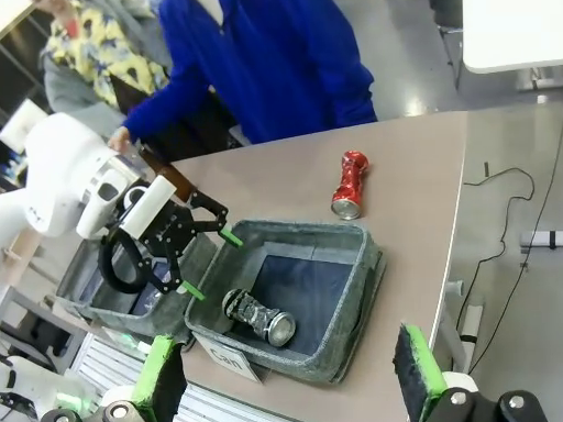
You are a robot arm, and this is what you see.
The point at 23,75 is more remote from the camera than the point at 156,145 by 3.238 m.
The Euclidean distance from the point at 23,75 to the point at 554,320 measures 6.592 m.
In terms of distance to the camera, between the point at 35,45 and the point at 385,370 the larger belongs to the point at 35,45.
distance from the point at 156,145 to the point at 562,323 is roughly 1.758 m
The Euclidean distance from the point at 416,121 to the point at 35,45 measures 6.271 m.
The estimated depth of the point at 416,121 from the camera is 0.764 m.
